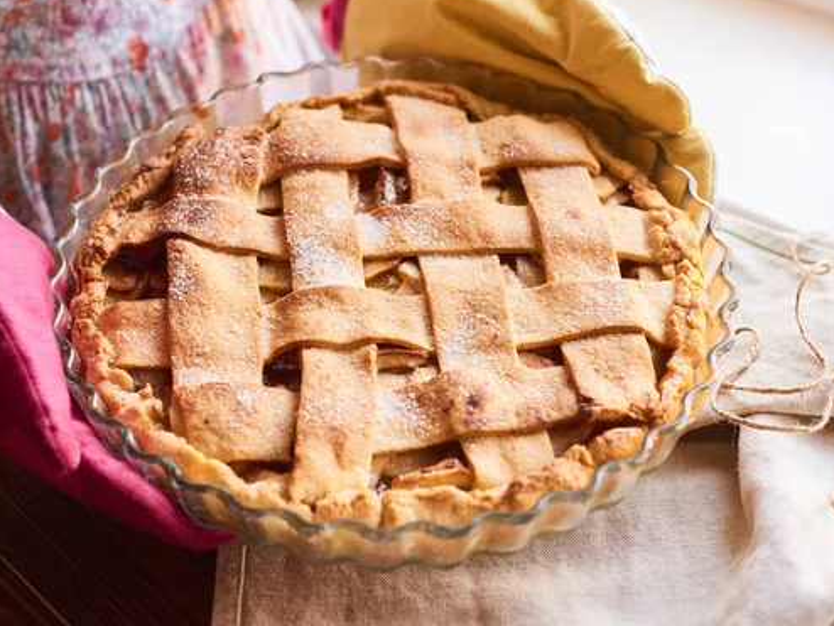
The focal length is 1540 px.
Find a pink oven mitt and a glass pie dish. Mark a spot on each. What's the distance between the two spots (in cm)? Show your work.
Pink oven mitt: pixel (14, 351), depth ≈ 60.9 cm
Glass pie dish: pixel (352, 530), depth ≈ 58.3 cm
Offset in the image plane ≈ 14.9 cm
Depth offset = 60.9 - 58.3 = 2.6 cm
Distance = sqrt(offset in the image plane^2 + depth offset^2) = sqrt(14.9^2 + 2.6^2) = 15.1 cm
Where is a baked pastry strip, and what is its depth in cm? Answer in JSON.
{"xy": [328, 368], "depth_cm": 64.3}
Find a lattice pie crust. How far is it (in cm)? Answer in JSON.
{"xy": [390, 304], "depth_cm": 66.6}
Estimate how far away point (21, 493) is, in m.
0.705
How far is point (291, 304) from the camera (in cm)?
66.2
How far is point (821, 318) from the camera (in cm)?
71.1
